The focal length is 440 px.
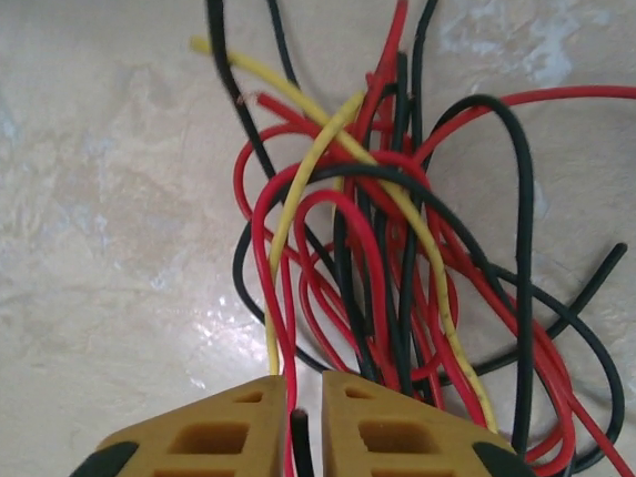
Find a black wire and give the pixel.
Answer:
(409, 270)

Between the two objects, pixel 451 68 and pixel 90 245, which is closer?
pixel 451 68

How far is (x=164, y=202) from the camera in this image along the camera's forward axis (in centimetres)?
17.7

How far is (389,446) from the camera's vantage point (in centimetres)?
7.5

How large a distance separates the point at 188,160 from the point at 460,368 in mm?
125

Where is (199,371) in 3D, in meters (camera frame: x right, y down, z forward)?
(-0.049, 0.055, 0.180)

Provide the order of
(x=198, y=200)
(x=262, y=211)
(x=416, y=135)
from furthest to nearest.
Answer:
(x=198, y=200)
(x=416, y=135)
(x=262, y=211)

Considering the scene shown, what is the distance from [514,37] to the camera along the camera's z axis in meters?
0.141

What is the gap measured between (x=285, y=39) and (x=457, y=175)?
7.9cm

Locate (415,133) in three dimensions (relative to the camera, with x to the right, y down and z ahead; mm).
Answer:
(31, -34, 141)

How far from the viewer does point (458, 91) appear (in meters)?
0.147

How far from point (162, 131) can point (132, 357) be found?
9.8 cm

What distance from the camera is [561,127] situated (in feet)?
0.461

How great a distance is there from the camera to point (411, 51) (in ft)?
0.490

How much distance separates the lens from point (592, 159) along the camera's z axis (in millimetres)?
139

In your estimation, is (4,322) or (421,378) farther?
(4,322)

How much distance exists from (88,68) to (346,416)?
0.180 metres

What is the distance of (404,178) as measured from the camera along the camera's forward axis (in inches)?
4.13
